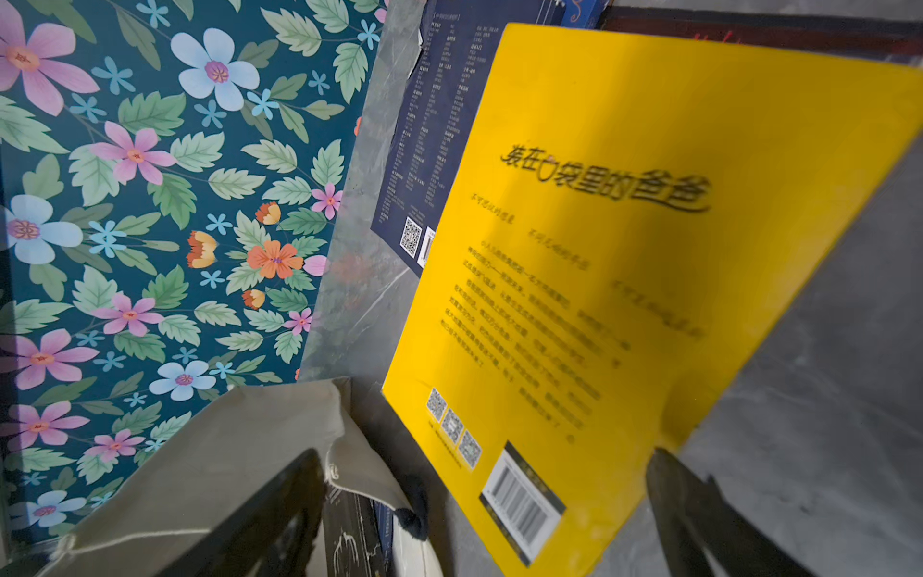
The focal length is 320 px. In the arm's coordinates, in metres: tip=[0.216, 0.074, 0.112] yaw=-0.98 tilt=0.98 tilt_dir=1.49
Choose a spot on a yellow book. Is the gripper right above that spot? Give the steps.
Yellow book: pixel (668, 173)
Where the gripper would land: (566, 431)
Gap right in the picture ≈ 0.037 m
Gap up in the picture ≈ 0.084 m
Picture right, in the arm's axes = (cos(yaw), sin(yaw)) = (cos(-0.98), sin(-0.98)) = (0.557, -0.830)
Picture up, in the arm's axes = (-sin(yaw), cos(yaw)) = (0.830, 0.557)
Move = gap right · picture right + gap up · picture up = 0.037 · (0.557, -0.830) + 0.084 · (0.830, 0.557) = (0.090, 0.016) m
Target = tip + move = (0.216, 0.074) + (0.090, 0.016) = (0.306, 0.090) m
Length of the move = √(0.090² + 0.016²) = 0.091 m
Lined up (within 0.02 m)? 0.091 ≥ 0.02, so no
